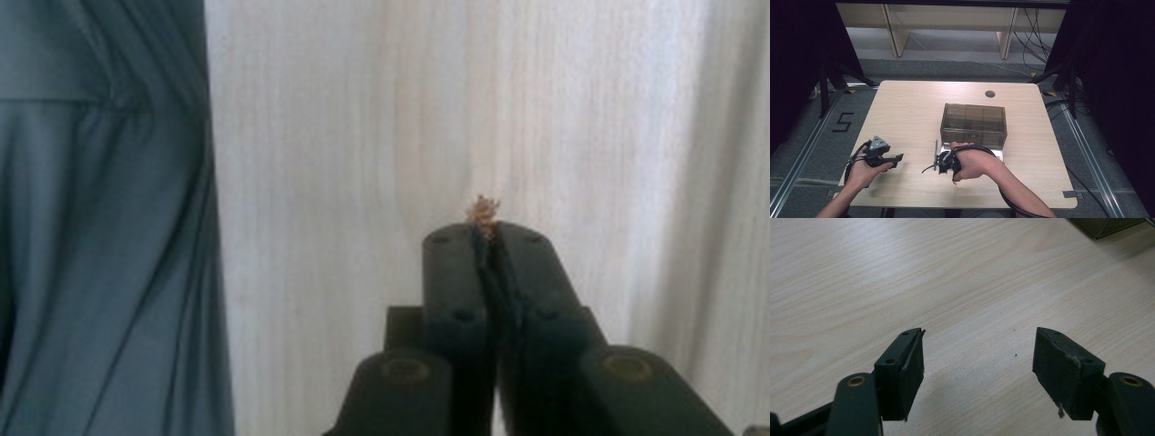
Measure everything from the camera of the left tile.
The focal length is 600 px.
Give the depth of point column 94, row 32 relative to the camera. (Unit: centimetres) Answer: 20.9 cm
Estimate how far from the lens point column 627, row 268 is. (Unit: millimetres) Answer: 153 mm
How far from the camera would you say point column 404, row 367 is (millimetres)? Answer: 71 mm
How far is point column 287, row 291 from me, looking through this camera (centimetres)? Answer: 17.0 cm
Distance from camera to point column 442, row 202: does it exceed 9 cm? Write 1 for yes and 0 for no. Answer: 1
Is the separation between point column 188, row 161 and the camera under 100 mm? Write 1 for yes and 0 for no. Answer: 0
